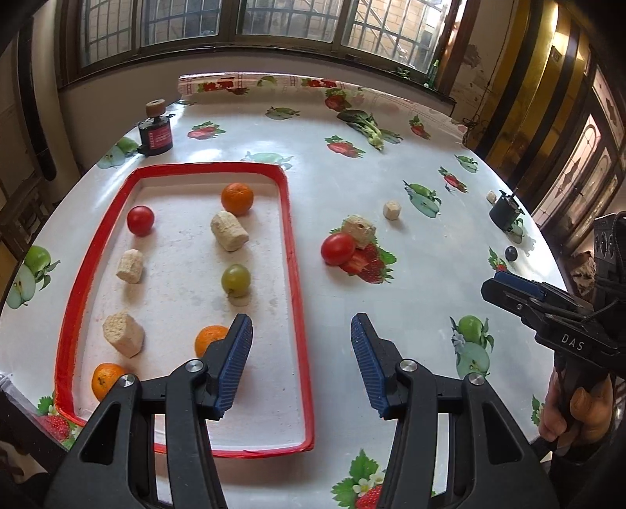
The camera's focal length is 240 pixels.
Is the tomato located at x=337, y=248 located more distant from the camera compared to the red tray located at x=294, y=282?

yes

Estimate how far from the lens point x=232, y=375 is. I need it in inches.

3.2 inches

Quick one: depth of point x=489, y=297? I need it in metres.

0.147 metres

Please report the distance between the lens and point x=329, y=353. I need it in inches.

7.4 inches

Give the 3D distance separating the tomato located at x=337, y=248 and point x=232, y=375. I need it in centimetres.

17.0 centimetres

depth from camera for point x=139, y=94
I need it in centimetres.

101.1 centimetres

